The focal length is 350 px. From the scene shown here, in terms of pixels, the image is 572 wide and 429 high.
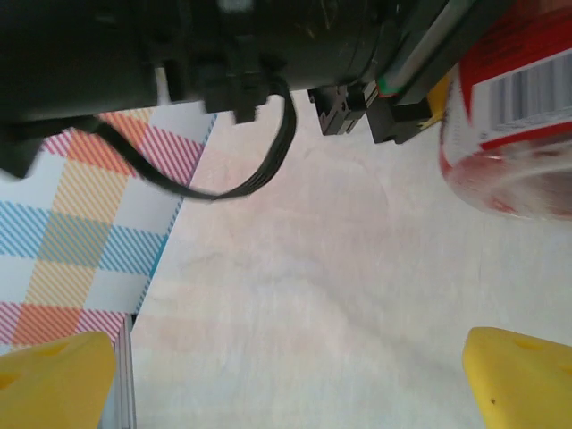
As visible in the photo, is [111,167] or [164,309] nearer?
[164,309]

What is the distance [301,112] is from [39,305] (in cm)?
54.5

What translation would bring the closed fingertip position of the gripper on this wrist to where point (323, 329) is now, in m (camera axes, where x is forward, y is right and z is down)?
(0.124, 0.025, 0.035)

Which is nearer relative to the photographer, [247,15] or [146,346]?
[247,15]

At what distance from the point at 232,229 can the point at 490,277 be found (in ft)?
0.83

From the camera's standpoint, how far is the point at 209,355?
333 mm

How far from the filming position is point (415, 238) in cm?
17.9

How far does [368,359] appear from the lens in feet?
0.60

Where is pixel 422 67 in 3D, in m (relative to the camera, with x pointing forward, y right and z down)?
(0.092, 0.037, -0.039)

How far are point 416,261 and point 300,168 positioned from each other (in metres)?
0.13

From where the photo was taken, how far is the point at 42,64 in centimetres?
7.2

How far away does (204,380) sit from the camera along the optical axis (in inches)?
12.95

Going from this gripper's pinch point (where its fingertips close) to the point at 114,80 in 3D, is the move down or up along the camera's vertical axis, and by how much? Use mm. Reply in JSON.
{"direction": "up", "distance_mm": 66}

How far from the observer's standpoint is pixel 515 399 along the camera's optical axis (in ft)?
0.24

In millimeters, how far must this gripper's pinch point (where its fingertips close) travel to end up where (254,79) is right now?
70

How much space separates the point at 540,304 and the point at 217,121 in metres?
0.43

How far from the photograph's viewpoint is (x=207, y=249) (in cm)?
39.9

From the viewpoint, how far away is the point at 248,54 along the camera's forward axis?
81 mm

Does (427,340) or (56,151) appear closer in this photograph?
(427,340)

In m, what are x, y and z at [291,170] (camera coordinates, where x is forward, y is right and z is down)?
(0.294, 0.008, -0.038)

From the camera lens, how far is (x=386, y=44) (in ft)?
0.29

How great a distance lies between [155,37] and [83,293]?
0.63 metres

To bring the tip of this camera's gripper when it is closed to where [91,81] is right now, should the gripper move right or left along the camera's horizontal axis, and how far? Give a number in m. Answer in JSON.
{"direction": "left", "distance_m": 0.044}

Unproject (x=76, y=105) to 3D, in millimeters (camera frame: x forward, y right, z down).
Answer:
(84, -50, -27)

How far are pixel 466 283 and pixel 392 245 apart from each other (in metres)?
0.04

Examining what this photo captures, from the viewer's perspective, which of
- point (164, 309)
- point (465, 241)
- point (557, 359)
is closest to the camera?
point (557, 359)

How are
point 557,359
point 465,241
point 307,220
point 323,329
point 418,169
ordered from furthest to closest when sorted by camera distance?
point 307,220 → point 323,329 → point 418,169 → point 465,241 → point 557,359
